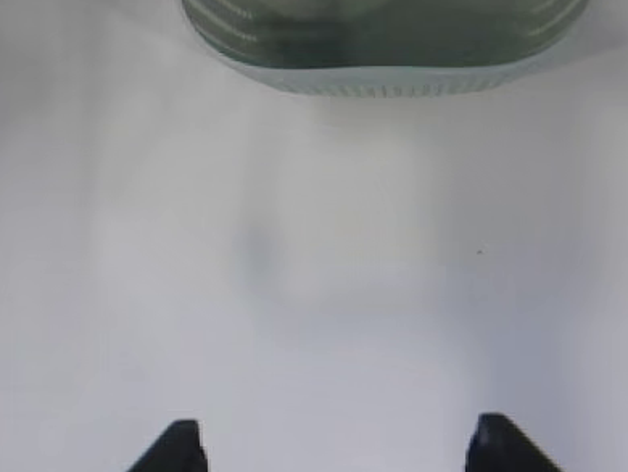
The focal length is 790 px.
gripper pushed 200 millimetres where it points... still short of the basket seen at (384,0)?
Options: Yes | No
Yes
Relative to my fingertips, how far to the side is the basket seen at (384,0)?
Options: 30 millimetres to the right | 30 millimetres to the left
30 millimetres to the right
How big a vertical shift, in the gripper frame, aims the gripper at the basket seen at (384,0)?
Options: 37 millimetres up | 37 millimetres down
37 millimetres up
